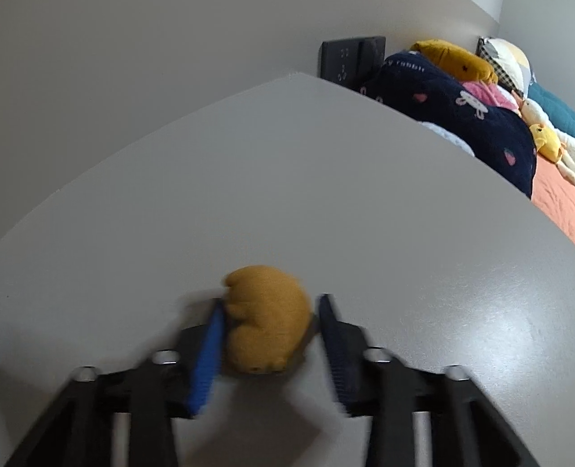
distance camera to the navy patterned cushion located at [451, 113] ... 289 mm.
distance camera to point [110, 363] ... 107 mm.
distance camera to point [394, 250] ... 154 mm.
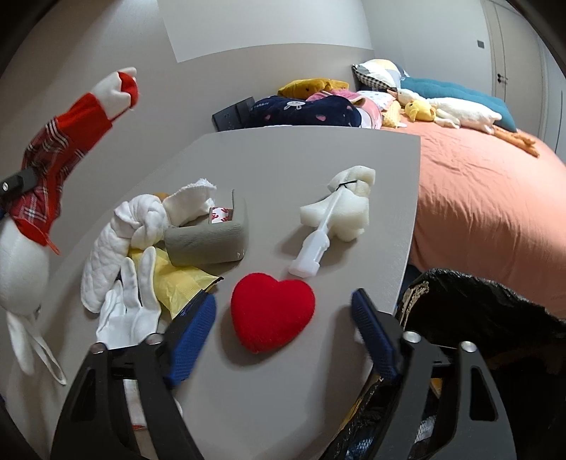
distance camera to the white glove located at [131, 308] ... 146 mm.
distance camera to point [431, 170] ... 636 mm.
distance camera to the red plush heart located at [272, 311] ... 107 mm.
